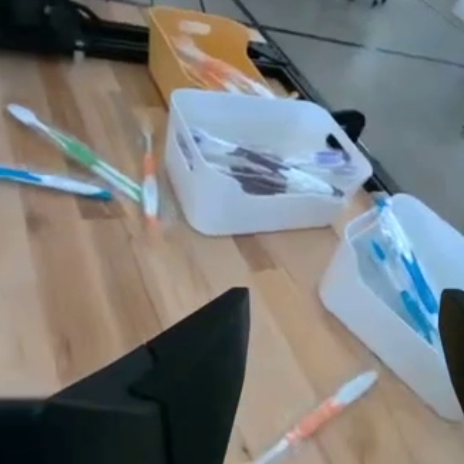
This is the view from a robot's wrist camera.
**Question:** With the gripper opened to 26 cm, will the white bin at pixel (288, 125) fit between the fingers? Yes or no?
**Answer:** yes

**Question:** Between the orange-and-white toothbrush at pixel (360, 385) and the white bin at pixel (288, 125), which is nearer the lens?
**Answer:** the orange-and-white toothbrush

